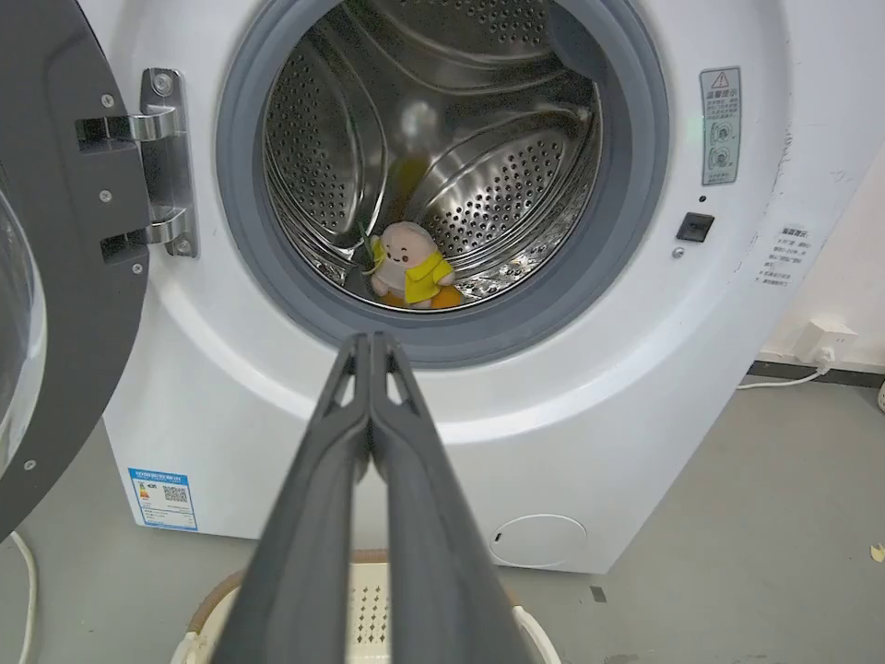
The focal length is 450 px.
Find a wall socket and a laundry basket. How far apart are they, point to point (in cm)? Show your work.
Wall socket: pixel (826, 335), depth ≈ 94.8 cm
Laundry basket: pixel (375, 633), depth ≈ 46.1 cm
Gap across the image ≈ 103.1 cm
Depth gap = 94.8 - 46.1 = 48.7 cm
Straight-line distance = √(gap across the image² + depth gap²) = √(103.1² + 48.7²) = 114.0 cm
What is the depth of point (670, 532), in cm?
66.3
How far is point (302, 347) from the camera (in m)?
0.430
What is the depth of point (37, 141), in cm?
24.5
